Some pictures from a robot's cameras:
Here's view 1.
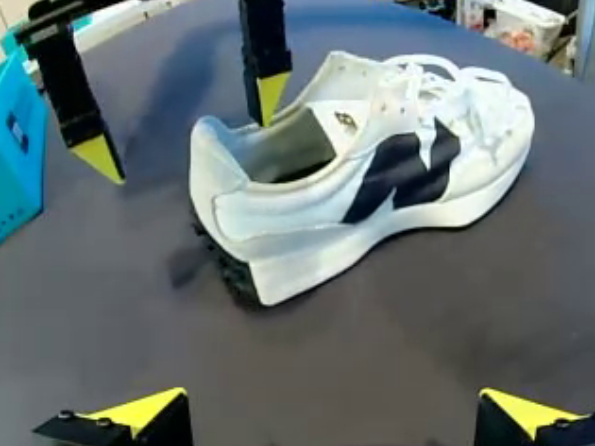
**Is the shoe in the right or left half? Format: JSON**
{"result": "right"}

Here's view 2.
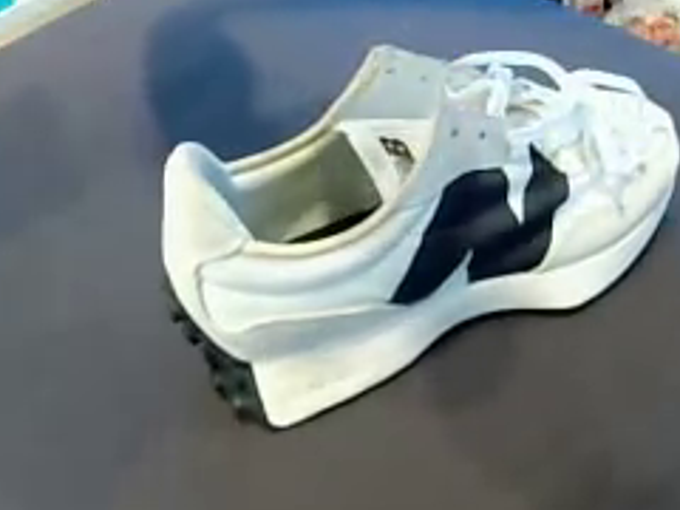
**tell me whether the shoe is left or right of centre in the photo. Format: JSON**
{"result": "right"}

